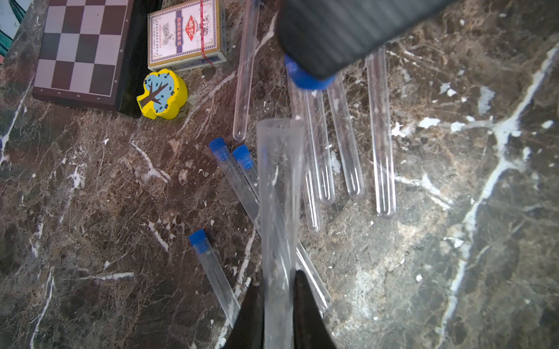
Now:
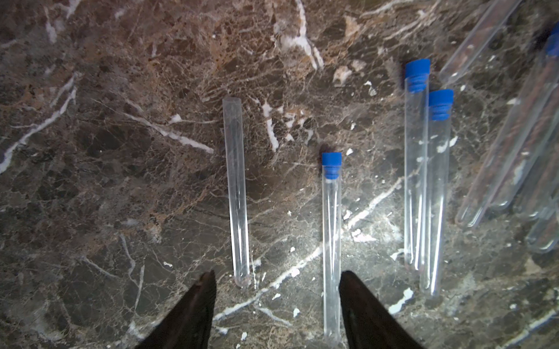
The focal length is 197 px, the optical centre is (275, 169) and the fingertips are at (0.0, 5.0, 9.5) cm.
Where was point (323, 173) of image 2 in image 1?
[197, 251]
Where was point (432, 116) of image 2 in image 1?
[244, 166]
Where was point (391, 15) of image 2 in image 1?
[192, 123]
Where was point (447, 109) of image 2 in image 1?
[249, 157]
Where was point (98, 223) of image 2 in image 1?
out of view
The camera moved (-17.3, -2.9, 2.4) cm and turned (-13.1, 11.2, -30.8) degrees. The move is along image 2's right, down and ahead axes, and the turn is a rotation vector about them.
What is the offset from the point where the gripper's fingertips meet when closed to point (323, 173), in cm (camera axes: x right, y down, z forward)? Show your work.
Match in image 1: (197, 251)
Lens distortion: small
Without the rotation = (197, 251) rotated by (13.1, -11.2, 30.8) degrees = (132, 146)
Parallax in x = 132 − 323 = -191 px
Pixels from centre = 132 − 275 = -143 px
Depth = (focal length × move right − pixels from centre × move ahead) ÷ parallax = (197 × (-17.3) − (-143) × 2.4) ÷ (-191) = (-3408.1 − (-343.2)) ÷ (-191) = -3064.9 ÷ (-191) = 16.0 cm
Right of the camera = (x − centre x) × depth ÷ focal length = (323 − 275) × 16.0 ÷ 197 = 3.9 cm
Down from the camera = (y − centre y) × depth ÷ focal length = (173 − 169) × 16.0 ÷ 197 = 0.3 cm
Offset = (right, down, depth) − fingertips = (3.9, 0.3, 16.0) − (0.0, 5.0, 9.5) = (3.9, -4.7, 6.5) cm
Is that point where the fingertips would close? no
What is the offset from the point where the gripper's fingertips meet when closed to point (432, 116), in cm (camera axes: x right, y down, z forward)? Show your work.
Match in image 1: (244, 166)
Lens distortion: small
Without the rotation = (244, 166) rotated by (13.1, -11.2, 30.8) degrees = (222, 93)
Parallax in x = 222 − 432 = -210 px
Pixels from centre = 222 − 275 = -53 px
Depth = (focal length × move right − pixels from centre × move ahead) ÷ parallax = (197 × (-17.3) − (-53) × 2.4) ÷ (-210) = (-3408.1 − (-127.2)) ÷ (-210) = -3280.9 ÷ (-210) = 15.6 cm
Right of the camera ≈ 12.5 cm
Down from the camera ≈ -3.9 cm
Offset = (right, down, depth) − fingertips = (12.5, -3.9, 15.6) − (0.0, 5.0, 9.5) = (12.5, -8.9, 6.1) cm
Is that point where the fingertips would close? no
